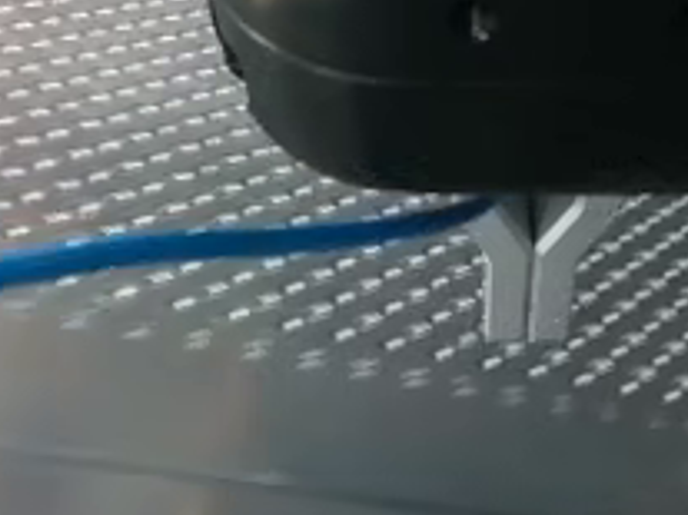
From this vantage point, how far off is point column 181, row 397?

33.8 centimetres

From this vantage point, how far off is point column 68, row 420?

32.1 centimetres

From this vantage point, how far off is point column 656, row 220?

49.6 centimetres

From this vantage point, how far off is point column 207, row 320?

36.6 centimetres

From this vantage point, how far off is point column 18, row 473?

30.3 centimetres

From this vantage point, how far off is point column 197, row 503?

31.0 centimetres

